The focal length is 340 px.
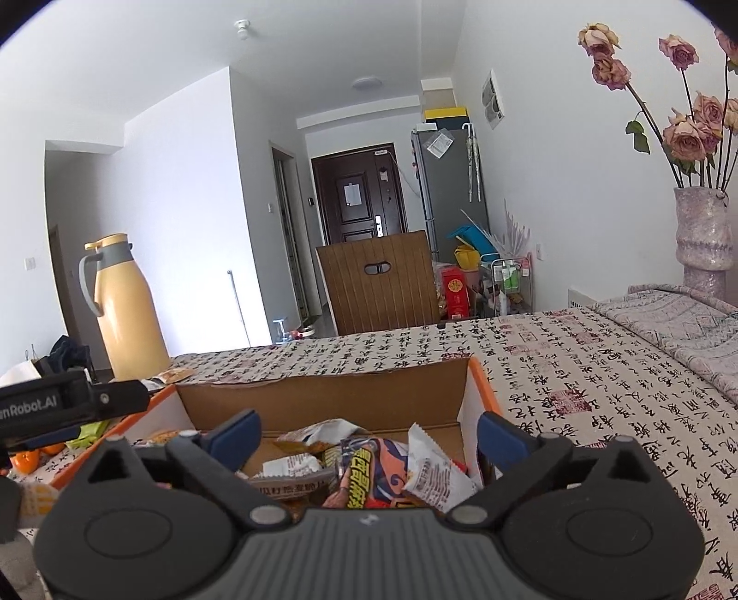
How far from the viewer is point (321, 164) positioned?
4467 millimetres

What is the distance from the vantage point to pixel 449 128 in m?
2.661

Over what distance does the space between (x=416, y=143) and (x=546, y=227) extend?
1.711m

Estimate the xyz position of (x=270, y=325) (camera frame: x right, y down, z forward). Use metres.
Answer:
(-0.875, -0.069, 2.913)

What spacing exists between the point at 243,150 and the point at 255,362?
2731mm

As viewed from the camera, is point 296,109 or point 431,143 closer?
point 431,143

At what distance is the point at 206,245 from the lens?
2.694m

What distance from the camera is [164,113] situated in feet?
7.667

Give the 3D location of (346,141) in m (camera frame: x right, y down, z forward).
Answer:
(-0.335, -2.701, 4.292)

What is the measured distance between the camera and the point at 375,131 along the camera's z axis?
4196 millimetres

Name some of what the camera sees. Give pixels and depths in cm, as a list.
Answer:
- white packet (438, 478): 17.7 cm

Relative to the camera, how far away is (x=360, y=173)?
446.9 centimetres

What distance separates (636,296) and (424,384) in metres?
0.560

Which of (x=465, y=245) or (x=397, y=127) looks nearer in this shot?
(x=465, y=245)

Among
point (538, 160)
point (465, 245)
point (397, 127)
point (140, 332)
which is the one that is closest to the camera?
point (140, 332)

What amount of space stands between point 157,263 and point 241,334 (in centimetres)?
112.2

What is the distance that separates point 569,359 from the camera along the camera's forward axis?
40.2 centimetres

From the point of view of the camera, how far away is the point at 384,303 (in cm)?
119.8
